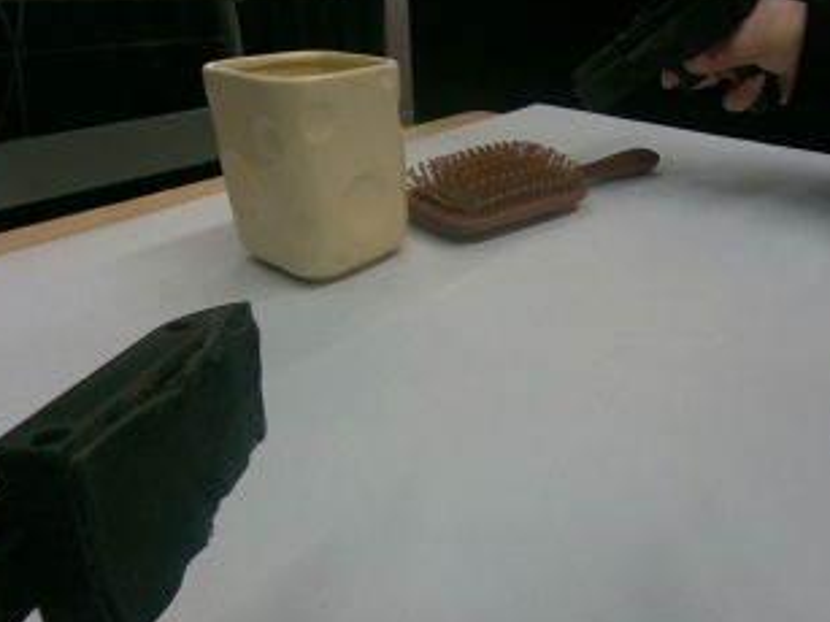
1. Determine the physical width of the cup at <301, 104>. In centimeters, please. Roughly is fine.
10cm
